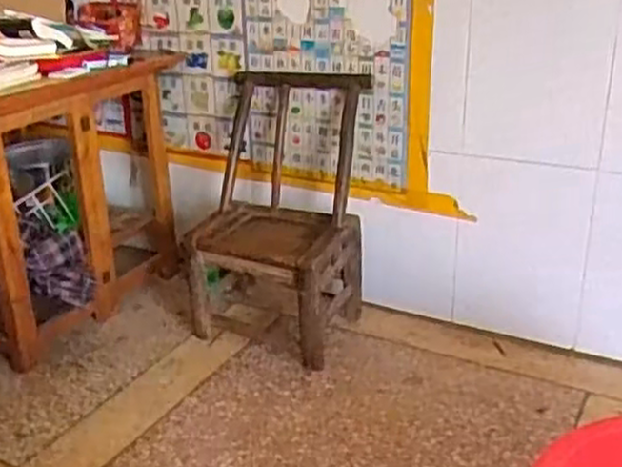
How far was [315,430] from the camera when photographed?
1.619m

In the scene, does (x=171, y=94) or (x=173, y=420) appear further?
(x=171, y=94)

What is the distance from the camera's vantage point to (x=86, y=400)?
1.733 m

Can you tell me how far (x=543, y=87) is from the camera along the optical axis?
5.675 feet

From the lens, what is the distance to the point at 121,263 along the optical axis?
215.7 cm

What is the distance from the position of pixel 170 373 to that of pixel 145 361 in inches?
3.60

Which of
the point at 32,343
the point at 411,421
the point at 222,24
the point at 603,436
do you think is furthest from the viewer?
the point at 222,24

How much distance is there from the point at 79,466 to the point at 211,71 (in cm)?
115.9

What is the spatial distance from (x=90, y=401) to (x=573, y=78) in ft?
4.374

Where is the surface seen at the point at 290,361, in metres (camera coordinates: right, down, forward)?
(-0.050, 0.321, 1.858)

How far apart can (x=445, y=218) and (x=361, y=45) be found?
499 millimetres

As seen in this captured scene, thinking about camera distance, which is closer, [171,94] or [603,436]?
[603,436]

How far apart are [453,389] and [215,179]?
3.234 feet

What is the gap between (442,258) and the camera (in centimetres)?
200.2

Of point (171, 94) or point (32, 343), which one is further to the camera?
point (171, 94)

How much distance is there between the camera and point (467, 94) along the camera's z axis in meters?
1.812

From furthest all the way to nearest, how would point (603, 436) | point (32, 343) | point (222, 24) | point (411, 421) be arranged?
point (222, 24) → point (32, 343) → point (411, 421) → point (603, 436)

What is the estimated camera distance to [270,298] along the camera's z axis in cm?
224.5

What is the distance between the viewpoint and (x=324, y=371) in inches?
72.22

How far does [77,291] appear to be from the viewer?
1797mm

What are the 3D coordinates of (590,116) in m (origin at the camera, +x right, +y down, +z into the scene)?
(0.627, -0.263, 1.697)

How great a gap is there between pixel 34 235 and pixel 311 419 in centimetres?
98.0

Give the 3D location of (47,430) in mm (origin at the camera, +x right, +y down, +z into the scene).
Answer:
(-582, 434, 1611)
